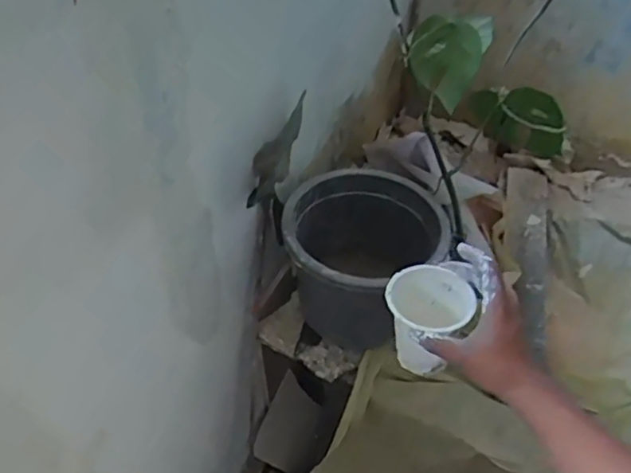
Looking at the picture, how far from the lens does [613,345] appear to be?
1295mm

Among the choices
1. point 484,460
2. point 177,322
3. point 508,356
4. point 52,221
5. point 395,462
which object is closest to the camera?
point 508,356

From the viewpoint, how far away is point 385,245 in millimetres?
1223

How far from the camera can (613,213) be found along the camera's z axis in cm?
139.7

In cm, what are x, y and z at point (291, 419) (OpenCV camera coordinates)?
(-6.4, 50.0, 162.8)

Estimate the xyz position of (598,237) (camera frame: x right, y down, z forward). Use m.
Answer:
(0.666, 0.003, 1.400)

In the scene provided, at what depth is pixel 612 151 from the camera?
1356 millimetres

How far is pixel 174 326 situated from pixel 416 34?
2.202 ft

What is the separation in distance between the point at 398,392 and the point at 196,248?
506 mm

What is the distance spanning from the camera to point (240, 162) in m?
0.964

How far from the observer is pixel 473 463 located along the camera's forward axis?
1.109 meters

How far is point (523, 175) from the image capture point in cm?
146.1

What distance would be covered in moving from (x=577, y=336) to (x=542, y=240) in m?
0.240

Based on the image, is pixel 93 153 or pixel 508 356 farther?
pixel 93 153

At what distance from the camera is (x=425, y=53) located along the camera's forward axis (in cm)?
100.7

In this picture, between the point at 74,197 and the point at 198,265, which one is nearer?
the point at 74,197

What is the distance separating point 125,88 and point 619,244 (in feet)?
3.861

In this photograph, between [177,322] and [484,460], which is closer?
[177,322]

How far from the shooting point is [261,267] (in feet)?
3.860

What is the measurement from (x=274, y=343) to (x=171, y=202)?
453 mm

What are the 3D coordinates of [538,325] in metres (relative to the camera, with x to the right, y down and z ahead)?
(0.474, 0.189, 1.267)

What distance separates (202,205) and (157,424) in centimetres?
42.9

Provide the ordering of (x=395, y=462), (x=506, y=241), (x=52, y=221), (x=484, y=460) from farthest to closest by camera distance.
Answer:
(x=506, y=241)
(x=395, y=462)
(x=484, y=460)
(x=52, y=221)
